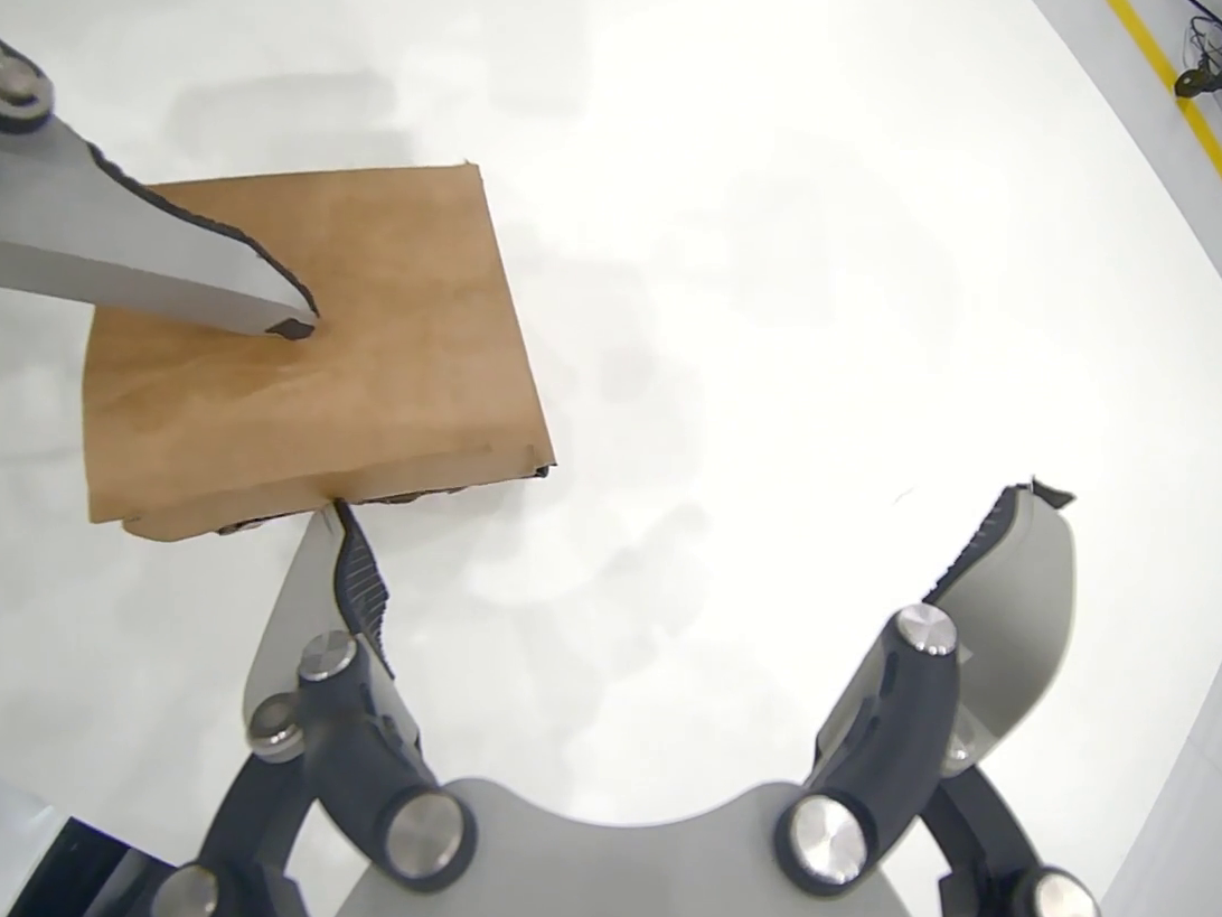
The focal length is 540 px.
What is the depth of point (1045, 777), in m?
0.33
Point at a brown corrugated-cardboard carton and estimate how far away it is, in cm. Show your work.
Location: (411, 390)
Endpoints: (83, 378), (512, 301)
Span in pixels = √((512 - 83)² + (378 - 301)²) = 436 px
True span ≈ 8.6 cm
Depth = focal length · true span / span in pixels = 540 · 8.6 / 436 = 10.7 cm
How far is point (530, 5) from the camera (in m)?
0.21
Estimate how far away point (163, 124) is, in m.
0.18
